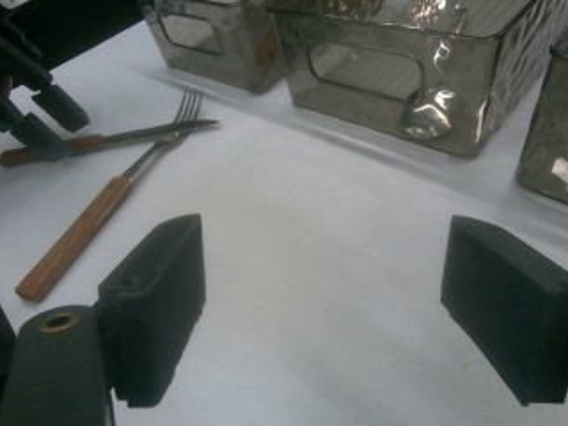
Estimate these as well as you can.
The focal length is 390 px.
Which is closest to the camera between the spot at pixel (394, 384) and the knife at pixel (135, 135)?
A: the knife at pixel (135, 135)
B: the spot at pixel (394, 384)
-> B: the spot at pixel (394, 384)
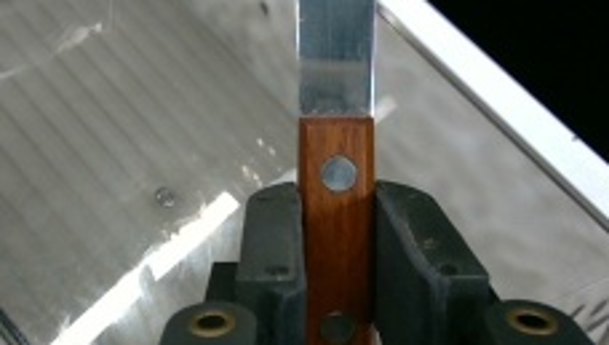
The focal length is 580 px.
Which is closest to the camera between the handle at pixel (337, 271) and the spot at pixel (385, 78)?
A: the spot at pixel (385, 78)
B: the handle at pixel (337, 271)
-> B: the handle at pixel (337, 271)
